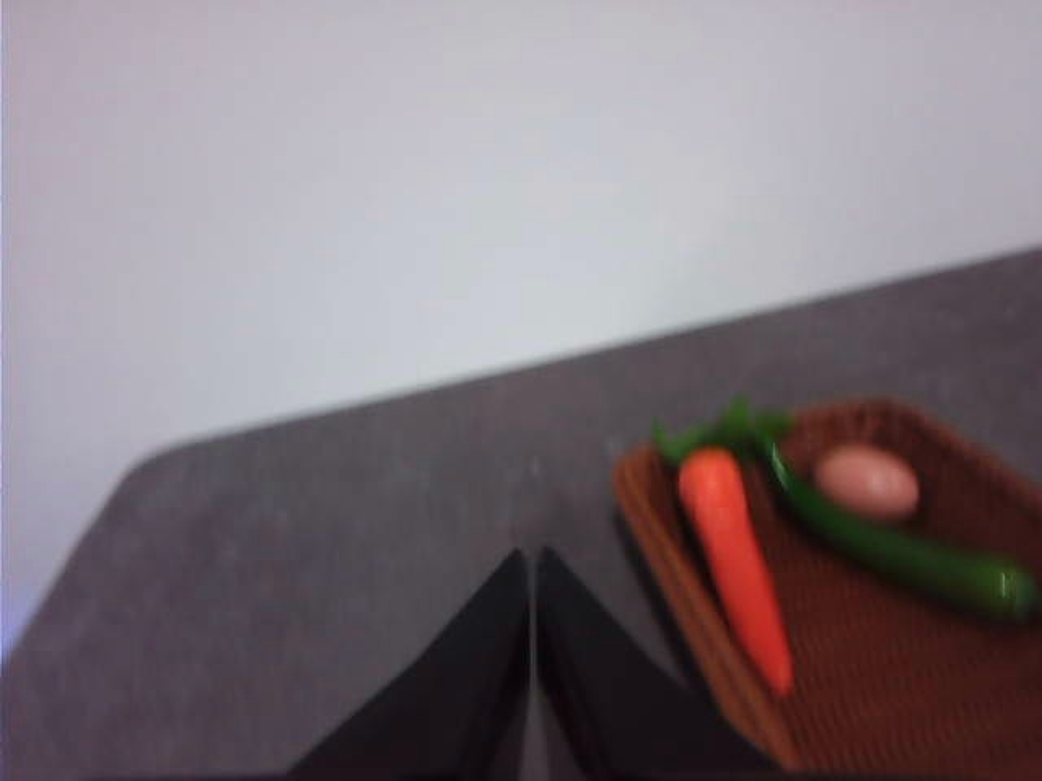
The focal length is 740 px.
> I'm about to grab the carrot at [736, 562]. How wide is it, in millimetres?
About 28 millimetres, judging by the image.
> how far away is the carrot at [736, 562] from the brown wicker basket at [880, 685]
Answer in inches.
Approximately 3.3 inches.
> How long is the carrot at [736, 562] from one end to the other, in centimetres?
It measures roughly 13.4 centimetres.
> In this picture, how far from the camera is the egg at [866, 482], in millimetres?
About 429 millimetres from the camera.
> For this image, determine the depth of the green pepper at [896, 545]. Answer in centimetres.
38.9 centimetres or so.
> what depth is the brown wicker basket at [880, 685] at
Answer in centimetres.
The depth is 34.8 centimetres.
